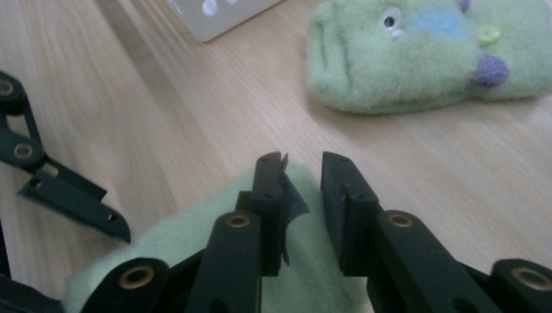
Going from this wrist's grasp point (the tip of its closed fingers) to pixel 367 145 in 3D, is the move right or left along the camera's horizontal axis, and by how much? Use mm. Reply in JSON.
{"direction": "right", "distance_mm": 35}

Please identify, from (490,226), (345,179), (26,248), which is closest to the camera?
(345,179)

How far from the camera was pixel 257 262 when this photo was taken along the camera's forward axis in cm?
5.4

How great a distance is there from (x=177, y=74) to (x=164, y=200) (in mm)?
77

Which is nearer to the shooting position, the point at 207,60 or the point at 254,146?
the point at 254,146

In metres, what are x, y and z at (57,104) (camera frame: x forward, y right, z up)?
(0.172, -0.133, 0.032)

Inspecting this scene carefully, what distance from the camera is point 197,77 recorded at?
0.543 feet

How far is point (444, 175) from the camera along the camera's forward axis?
0.12m

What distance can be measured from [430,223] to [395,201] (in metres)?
0.02

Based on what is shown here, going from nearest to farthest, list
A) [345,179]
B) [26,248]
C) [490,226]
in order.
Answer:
[345,179] < [490,226] < [26,248]

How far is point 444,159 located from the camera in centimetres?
12.7

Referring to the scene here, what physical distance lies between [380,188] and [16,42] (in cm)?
26.3

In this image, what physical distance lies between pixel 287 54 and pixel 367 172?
0.08 m

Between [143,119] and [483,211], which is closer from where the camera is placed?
[483,211]

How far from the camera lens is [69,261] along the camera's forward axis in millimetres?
130

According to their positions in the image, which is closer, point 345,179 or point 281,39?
point 345,179

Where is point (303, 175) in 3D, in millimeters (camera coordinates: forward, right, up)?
(130, 13, -8)

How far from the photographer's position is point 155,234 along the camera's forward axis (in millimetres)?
107

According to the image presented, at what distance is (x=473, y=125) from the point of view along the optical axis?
0.13 meters

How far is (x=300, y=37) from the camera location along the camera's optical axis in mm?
168

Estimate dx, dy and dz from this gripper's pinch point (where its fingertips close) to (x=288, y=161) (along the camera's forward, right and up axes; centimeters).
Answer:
(2.4, -0.3, 0.6)

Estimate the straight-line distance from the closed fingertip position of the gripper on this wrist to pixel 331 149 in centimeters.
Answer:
3.2

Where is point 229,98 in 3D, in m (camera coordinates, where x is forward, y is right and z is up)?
(0.156, -0.025, 0.033)

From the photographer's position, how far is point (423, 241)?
2.32 inches

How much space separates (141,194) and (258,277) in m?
0.11

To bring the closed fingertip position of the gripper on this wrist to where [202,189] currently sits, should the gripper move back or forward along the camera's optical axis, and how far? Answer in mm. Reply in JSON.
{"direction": "forward", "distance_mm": 24}

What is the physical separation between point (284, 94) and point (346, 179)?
8.2cm
